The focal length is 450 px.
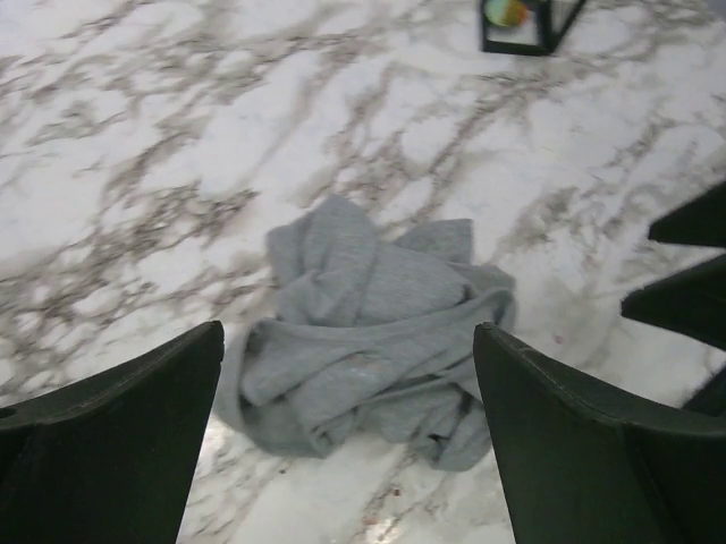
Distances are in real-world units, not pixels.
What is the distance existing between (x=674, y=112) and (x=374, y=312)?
1.339ft

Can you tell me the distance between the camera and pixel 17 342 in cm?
36.0

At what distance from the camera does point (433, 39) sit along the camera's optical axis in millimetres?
473

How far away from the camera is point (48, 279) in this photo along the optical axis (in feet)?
1.232

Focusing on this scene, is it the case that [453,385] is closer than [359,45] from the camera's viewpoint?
Yes

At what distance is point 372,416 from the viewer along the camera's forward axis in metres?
0.317

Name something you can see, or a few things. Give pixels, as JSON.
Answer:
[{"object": "brooch", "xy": [505, 13]}]

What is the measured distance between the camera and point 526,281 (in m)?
0.405

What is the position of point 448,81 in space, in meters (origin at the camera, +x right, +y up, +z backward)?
(0.086, 0.204, -0.460)

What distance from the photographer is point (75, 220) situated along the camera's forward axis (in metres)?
0.391

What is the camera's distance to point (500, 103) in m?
0.457

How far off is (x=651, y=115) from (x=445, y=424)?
39.6cm

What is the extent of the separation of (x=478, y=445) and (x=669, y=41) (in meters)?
0.498

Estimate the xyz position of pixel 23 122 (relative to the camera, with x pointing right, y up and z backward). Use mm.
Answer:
(-323, 145, -413)

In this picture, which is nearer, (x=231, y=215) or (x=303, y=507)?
(x=303, y=507)

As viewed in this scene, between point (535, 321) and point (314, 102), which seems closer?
point (535, 321)

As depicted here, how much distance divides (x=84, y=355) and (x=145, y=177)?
0.542ft

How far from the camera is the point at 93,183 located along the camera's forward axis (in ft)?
1.318
